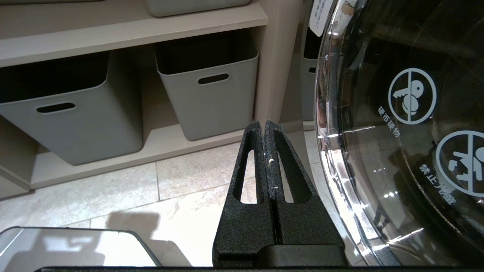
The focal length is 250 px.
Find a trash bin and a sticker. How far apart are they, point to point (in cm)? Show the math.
Trash bin: pixel (221, 78), depth ≈ 61.4 cm
Sticker: pixel (412, 89), depth ≈ 22.3 cm
Gap across the image ≈ 23.5 cm
Depth gap = 61.4 - 22.3 = 39.1 cm
Straight-line distance = sqrt(gap across the image^2 + depth gap^2) = sqrt(23.5^2 + 39.1^2) = 45.6 cm
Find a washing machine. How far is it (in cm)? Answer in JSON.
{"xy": [399, 131], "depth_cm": 24.5}
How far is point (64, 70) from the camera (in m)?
0.747
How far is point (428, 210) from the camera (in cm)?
22.3
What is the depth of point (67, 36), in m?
0.473
